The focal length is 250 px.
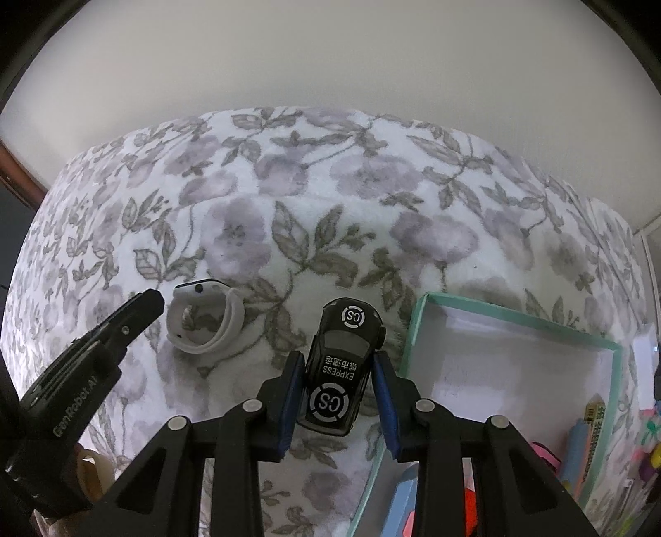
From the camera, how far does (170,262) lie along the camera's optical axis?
189mm

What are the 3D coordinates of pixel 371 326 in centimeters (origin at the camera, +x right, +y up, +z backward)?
(1.8, -1.8, -12.6)

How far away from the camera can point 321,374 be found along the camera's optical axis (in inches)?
4.45

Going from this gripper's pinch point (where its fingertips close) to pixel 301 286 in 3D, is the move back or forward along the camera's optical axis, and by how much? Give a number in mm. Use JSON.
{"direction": "forward", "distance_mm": 47}

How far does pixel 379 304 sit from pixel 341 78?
24.7cm

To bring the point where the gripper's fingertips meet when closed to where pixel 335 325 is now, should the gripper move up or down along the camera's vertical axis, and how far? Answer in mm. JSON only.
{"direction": "up", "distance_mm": 20}

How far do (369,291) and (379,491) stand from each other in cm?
14.0

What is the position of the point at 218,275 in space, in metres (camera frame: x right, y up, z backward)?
(-0.089, 0.012, -0.182)

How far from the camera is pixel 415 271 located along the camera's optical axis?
17.6 cm

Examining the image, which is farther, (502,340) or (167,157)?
(167,157)

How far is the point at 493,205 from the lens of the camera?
0.193 meters

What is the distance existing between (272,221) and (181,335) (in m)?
0.113

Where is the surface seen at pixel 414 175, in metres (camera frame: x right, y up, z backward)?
(0.072, 0.104, -0.203)

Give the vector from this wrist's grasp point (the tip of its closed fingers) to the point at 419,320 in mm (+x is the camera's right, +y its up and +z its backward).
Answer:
(45, 20, -5)

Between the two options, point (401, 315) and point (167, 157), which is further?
point (167, 157)

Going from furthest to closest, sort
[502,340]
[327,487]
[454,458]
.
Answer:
1. [502,340]
2. [327,487]
3. [454,458]

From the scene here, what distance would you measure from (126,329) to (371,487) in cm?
15.8

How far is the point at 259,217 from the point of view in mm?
189

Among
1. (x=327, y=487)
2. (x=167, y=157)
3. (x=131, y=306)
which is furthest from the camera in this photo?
(x=167, y=157)

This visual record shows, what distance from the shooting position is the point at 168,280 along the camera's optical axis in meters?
0.183

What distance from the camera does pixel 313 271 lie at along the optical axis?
0.588 feet

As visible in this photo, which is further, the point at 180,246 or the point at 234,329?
the point at 180,246

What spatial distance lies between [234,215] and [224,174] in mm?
63

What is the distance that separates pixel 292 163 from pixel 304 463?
0.803 ft

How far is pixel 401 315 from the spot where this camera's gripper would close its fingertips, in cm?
6.1

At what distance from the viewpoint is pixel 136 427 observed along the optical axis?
5.68 inches

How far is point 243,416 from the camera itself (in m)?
0.071
